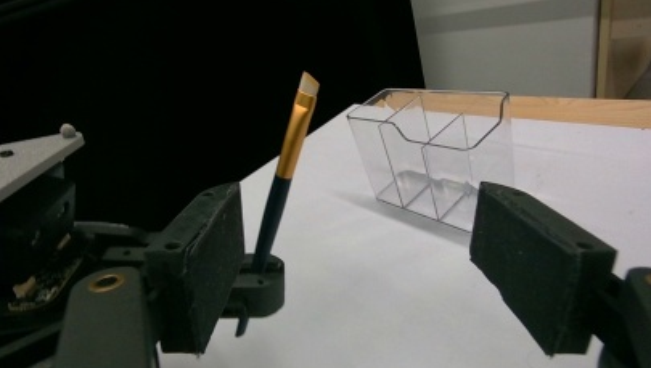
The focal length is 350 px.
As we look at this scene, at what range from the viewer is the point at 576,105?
0.424m

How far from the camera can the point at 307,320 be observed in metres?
0.276

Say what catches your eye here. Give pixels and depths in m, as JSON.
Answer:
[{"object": "brush", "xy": [288, 159], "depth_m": 0.136}, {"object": "organizer", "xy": [436, 151], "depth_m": 0.264}]

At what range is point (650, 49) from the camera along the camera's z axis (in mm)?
1434

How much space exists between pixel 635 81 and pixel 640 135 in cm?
153.9

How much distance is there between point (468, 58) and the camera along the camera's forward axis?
146.0cm

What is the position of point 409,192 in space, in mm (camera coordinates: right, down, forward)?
(77, 7, 323)

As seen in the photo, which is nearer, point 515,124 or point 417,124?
point 417,124

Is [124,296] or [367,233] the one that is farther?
[367,233]

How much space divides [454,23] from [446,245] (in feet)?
4.551

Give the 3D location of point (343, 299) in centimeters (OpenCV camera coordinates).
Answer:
(1.4, 9.3, 28.2)

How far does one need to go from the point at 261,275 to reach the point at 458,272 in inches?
6.55

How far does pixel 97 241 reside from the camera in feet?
0.576

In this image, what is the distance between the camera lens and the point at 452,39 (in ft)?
4.768

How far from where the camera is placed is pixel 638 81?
1426 millimetres

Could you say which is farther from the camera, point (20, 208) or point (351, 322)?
point (351, 322)

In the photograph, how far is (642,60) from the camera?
1408 millimetres

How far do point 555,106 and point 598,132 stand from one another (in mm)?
112
